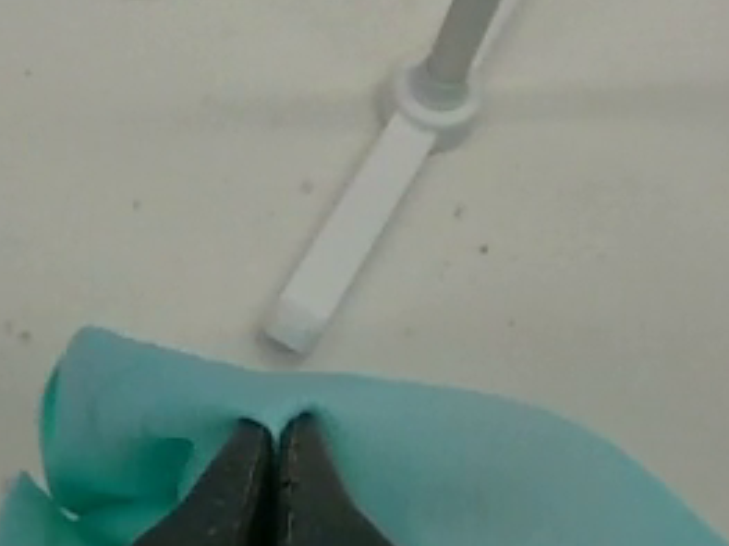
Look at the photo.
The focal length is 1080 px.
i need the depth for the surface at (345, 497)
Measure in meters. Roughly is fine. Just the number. 0.11
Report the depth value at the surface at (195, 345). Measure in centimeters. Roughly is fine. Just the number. 58
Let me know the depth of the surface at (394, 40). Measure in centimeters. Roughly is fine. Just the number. 69
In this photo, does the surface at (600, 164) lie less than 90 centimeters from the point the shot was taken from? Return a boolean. true
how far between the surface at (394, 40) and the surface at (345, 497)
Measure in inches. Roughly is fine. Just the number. 24
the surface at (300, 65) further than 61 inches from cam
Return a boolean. false
